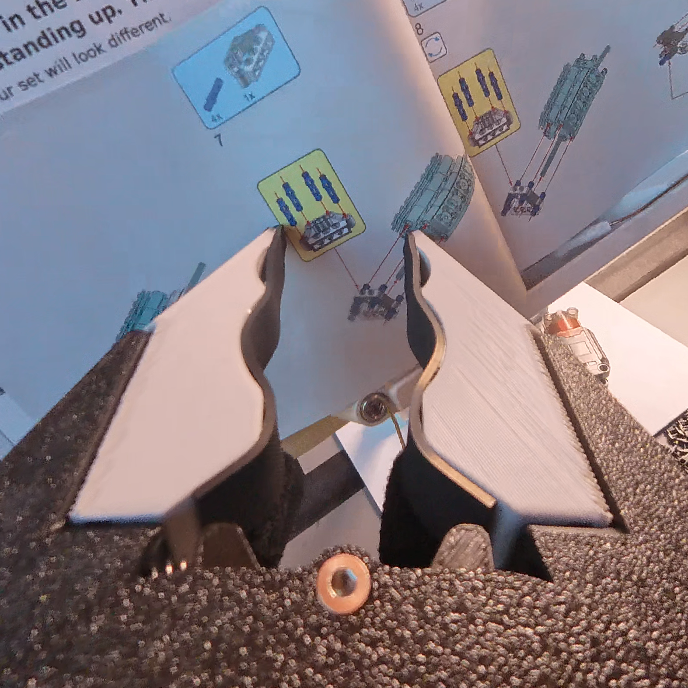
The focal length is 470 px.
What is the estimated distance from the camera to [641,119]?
0.174m

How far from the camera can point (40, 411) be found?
14.6 centimetres

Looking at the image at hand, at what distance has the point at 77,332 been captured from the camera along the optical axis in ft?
0.468

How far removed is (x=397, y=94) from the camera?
0.133m

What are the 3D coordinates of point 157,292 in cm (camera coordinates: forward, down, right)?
(14.5, -1.7, -5.8)

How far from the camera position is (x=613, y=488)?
69mm

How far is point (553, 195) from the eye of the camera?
174 mm

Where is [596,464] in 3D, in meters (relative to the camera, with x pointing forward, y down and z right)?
(0.072, 0.017, 0.037)

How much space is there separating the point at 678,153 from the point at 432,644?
21.7cm

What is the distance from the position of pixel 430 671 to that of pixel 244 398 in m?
0.047

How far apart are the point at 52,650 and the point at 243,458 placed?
2.8 centimetres

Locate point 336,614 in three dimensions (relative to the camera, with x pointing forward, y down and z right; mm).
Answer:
(54, 28, -1)

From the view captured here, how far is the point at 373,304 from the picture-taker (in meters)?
0.159

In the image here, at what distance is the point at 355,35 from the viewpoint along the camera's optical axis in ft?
0.412

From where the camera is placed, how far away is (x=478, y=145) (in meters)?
0.160
